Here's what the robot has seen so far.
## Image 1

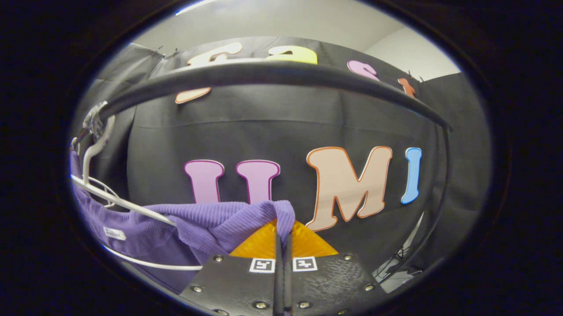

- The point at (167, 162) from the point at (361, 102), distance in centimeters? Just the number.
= 73.7
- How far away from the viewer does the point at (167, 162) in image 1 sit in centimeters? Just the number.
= 36.0
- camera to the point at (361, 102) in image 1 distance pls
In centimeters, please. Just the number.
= 43.1
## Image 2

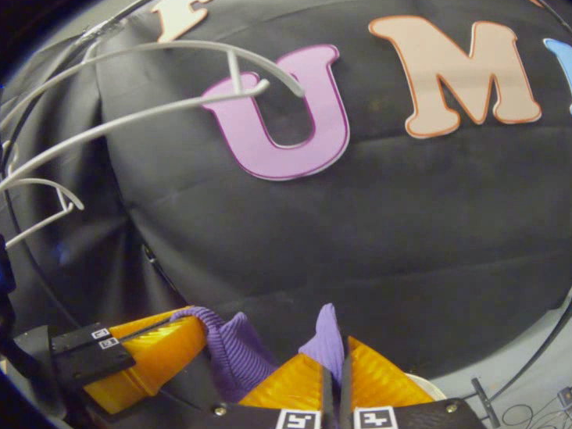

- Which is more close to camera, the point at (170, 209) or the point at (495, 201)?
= point at (495, 201)
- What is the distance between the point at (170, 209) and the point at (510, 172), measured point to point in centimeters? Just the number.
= 73.7
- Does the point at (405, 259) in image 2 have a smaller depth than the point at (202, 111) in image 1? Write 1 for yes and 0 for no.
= 0
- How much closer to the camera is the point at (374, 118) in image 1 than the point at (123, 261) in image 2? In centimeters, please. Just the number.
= 9.2
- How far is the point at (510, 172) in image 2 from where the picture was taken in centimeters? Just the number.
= 35.1
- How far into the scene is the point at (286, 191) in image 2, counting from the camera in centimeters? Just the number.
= 49.8
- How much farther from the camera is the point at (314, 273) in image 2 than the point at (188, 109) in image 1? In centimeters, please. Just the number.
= 16.8
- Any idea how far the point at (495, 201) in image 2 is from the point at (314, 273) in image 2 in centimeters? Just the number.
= 44.0
